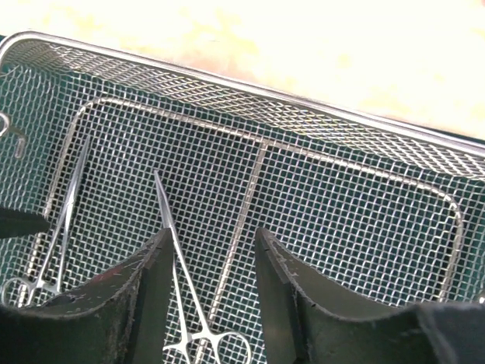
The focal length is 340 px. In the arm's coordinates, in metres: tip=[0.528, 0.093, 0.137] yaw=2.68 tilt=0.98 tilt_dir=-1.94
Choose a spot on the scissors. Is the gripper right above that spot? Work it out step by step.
Scissors: at (214, 337)
Spot straight below the gripper: (236, 231)
Gap right in the image ~ -0.016 m
Gap up in the image ~ -0.080 m
Image right, in the arm's axes = (cos(yaw), sin(yaw)) = (cos(2.68), sin(2.68)) = (-0.895, 0.445)
Image up, in the arm's axes = (-sin(yaw), cos(yaw)) = (-0.445, -0.895)
Move = gap right * image right + gap up * image up = -0.016 * (-0.895, 0.445) + (-0.080) * (-0.445, -0.895) = (0.050, 0.064) m
Goal = tip + move = (0.528, 0.093) + (0.050, 0.064) = (0.578, 0.157) m
Length of the move = sqrt(0.050**2 + 0.064**2) = 0.081 m
Lined up (within 0.02 m)? 0.081 >= 0.02, so no
